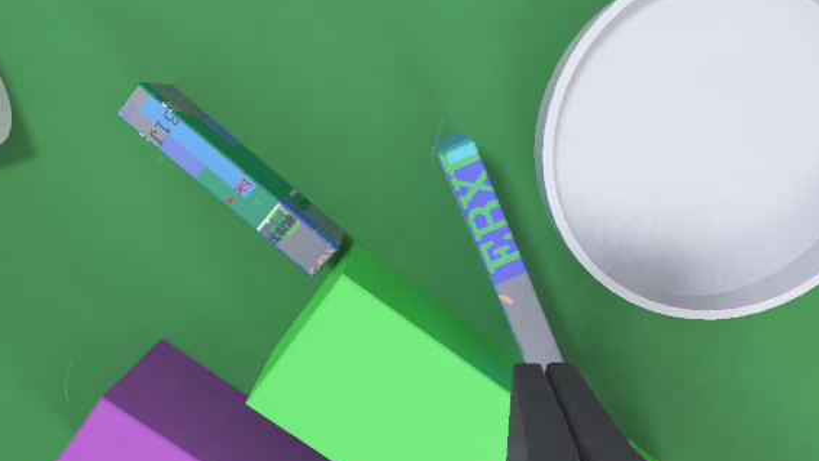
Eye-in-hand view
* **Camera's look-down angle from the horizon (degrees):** 78°
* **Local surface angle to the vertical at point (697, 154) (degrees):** 90°
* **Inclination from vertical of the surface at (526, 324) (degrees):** 90°
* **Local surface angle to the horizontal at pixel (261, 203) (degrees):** 0°
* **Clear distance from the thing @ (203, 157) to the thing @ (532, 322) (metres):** 0.05 meters
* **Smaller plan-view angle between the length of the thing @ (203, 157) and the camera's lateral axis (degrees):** 41°
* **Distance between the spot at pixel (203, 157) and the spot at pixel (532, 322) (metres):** 0.13 meters
